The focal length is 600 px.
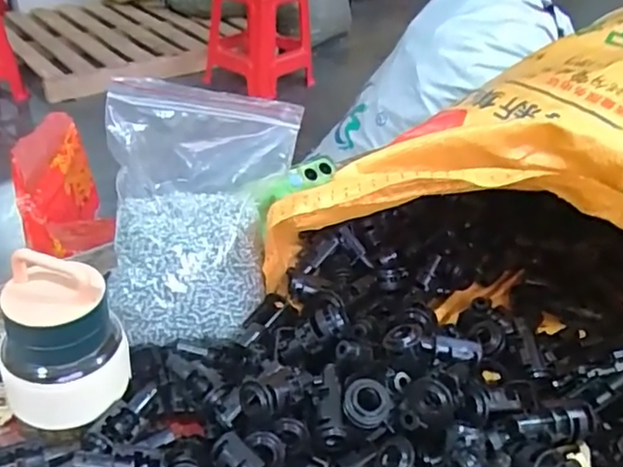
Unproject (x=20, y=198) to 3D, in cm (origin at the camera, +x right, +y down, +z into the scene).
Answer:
(-36.3, -4.4, 72.9)

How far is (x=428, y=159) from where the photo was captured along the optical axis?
436 millimetres

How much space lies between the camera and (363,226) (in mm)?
551

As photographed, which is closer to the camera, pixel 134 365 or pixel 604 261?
pixel 134 365

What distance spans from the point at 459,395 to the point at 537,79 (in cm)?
39.2

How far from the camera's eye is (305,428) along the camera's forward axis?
37.1 centimetres

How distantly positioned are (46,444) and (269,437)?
14.6 cm

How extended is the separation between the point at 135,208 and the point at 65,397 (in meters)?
0.158

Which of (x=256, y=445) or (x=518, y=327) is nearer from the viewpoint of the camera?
(x=256, y=445)

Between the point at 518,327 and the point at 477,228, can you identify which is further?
the point at 477,228

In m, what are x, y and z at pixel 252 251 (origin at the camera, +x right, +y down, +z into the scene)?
(-0.046, 0.013, 0.461)

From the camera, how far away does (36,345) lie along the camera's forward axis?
1.142 ft

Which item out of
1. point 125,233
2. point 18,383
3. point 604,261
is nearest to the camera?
point 18,383

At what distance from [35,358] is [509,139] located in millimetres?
339

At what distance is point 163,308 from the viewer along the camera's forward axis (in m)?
0.435

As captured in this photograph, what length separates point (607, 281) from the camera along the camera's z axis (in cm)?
57.1

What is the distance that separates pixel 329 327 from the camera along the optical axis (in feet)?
1.397

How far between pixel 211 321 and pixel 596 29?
0.533 metres

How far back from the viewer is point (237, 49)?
110.92 inches

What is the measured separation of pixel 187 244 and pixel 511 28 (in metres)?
0.794

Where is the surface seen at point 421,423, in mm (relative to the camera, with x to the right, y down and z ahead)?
(66, 114, 364)

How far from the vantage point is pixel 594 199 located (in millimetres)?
395

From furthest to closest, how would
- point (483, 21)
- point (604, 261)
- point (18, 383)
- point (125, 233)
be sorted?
point (483, 21) > point (604, 261) > point (125, 233) > point (18, 383)
